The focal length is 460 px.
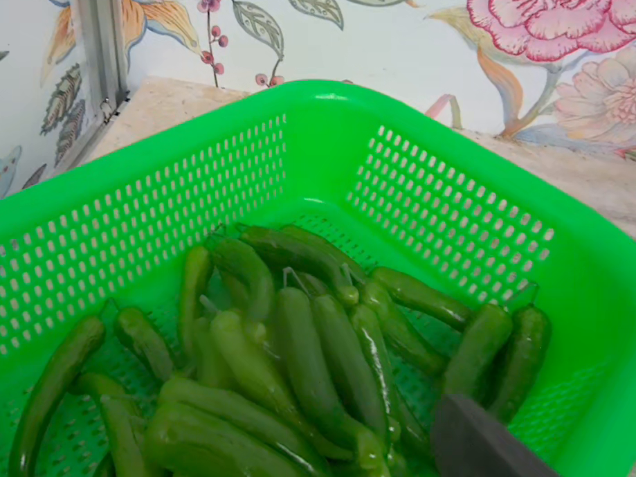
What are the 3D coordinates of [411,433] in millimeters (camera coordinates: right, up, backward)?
(45, -95, -284)

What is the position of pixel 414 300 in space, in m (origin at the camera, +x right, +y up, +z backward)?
(0.059, -0.036, -0.339)

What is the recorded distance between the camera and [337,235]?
1.283 ft

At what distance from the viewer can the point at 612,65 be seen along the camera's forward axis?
0.48 m

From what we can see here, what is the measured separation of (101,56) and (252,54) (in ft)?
0.57

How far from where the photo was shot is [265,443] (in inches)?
8.22

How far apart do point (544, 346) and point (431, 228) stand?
0.09m

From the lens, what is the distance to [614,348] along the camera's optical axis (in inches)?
10.74

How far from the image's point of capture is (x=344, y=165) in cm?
38.9

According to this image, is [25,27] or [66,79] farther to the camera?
[66,79]

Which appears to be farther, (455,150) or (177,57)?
(177,57)

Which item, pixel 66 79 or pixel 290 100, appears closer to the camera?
pixel 290 100

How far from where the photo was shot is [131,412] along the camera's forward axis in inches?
9.07

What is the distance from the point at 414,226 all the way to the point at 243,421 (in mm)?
211

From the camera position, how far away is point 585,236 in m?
0.31

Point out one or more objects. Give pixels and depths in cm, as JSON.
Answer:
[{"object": "peppers", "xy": [302, 368], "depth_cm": 23.7}, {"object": "green basket", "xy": [311, 95], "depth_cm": 35.9}]

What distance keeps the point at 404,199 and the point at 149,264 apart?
19.4 cm

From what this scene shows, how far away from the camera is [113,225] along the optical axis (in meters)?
0.28
